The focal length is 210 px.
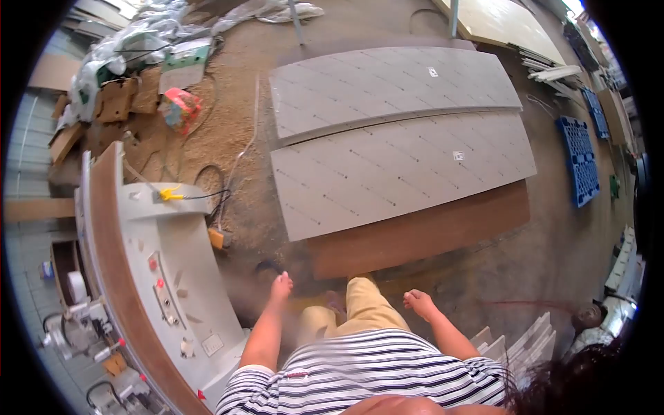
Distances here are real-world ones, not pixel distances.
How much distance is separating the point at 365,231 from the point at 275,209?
61.8 cm

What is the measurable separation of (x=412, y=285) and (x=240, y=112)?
1588 mm

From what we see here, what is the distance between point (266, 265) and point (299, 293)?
0.266 m

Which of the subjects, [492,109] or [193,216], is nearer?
[492,109]

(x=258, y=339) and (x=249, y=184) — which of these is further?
(x=249, y=184)

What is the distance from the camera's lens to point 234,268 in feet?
4.027

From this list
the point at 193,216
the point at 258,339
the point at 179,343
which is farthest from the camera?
the point at 193,216

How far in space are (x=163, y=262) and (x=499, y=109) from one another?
5.929 ft

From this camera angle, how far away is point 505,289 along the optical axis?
3.416ft

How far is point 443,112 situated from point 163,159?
5.984 feet

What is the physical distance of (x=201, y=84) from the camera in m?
1.233

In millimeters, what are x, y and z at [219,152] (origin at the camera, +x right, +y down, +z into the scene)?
(-720, -368, 1254)

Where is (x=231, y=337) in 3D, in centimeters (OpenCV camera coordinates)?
(-59.6, 80.8, 104.1)

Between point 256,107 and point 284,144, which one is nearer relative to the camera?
point 284,144

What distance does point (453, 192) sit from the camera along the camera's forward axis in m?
0.781

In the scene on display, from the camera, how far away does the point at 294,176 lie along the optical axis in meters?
0.817

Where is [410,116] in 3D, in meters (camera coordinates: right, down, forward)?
(0.347, -0.379, 0.776)

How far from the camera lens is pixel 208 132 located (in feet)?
4.091

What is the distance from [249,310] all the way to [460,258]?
1.374 metres

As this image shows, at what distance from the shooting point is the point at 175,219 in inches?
33.89

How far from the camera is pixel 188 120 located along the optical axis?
1218 millimetres

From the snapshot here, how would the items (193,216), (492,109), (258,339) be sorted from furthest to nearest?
(193,216)
(492,109)
(258,339)

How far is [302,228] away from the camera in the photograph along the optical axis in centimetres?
81.2
